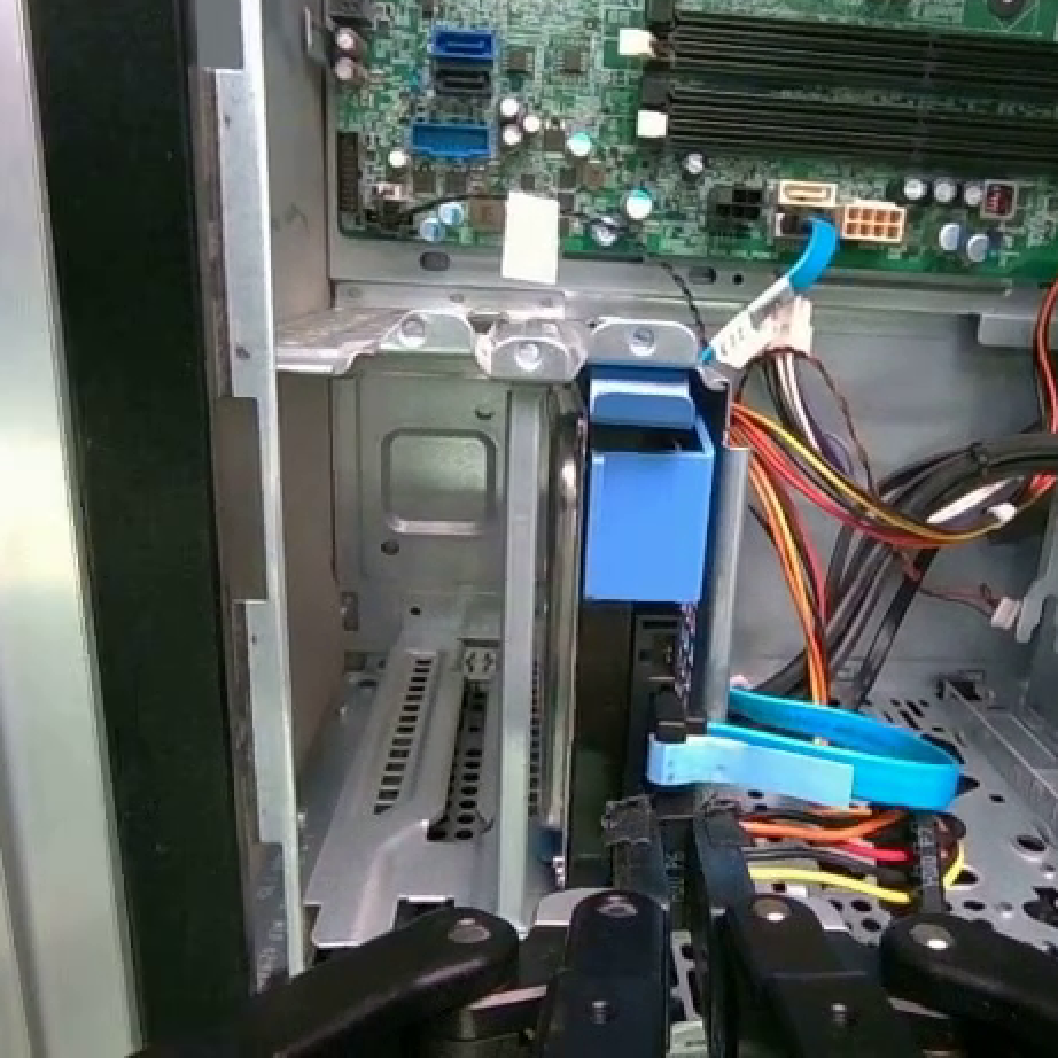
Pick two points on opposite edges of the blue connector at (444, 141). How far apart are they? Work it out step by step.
Actual size ≈ 2.4 cm
Edges: (409, 141), (492, 141)
Size in the image = 492 - 409 = 83 px
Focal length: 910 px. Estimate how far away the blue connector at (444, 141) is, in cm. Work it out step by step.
Distance = focal length * actual size / size in the image = 910 * 2.4 / 83 = 26.3 cm
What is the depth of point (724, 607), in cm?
16.7
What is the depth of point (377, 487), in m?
0.31
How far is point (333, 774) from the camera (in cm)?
23.9
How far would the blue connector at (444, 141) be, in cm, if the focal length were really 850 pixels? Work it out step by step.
Distance = focal length * actual size / size in the image = 850 * 2.4 / 83 = 24.6 cm
